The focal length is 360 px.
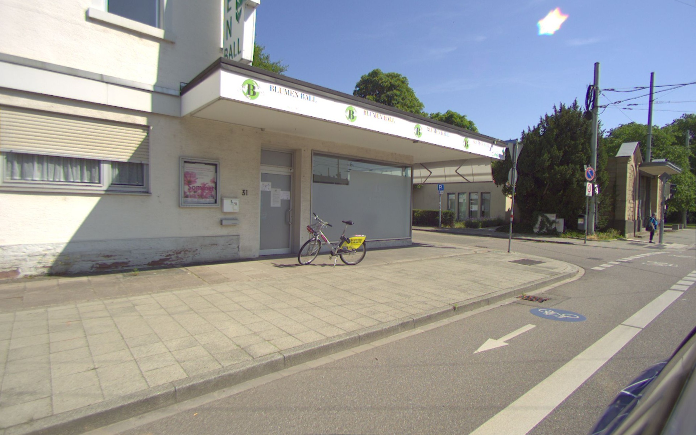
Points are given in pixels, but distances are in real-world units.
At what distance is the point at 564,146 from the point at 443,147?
12.2m

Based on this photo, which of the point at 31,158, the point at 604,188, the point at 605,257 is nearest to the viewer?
the point at 31,158

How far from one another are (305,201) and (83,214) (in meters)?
4.83

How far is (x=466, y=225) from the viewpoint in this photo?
2322 cm

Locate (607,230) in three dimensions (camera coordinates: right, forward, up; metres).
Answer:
(15.10, 20.62, -0.92)

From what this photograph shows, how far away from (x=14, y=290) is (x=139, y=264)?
1.99m

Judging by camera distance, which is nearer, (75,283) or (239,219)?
(75,283)

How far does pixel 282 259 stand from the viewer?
787cm

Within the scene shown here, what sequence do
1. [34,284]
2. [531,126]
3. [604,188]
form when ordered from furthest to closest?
[531,126], [604,188], [34,284]

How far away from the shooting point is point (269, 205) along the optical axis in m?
9.23

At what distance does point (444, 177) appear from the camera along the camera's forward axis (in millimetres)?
13556

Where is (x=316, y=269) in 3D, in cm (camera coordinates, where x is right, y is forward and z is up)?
(-58, 767, -116)

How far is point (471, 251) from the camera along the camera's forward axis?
11.8 meters

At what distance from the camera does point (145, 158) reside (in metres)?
7.14

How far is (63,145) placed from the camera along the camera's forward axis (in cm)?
633

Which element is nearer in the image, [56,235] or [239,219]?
[56,235]

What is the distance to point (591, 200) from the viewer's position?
1834 cm

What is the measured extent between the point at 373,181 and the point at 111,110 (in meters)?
7.06

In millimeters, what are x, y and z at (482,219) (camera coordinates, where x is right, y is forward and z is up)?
(9409, 24324, -389)

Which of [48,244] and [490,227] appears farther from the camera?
[490,227]

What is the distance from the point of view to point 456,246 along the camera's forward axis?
42.5ft

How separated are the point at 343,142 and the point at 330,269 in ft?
13.4

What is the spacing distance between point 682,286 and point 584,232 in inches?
507
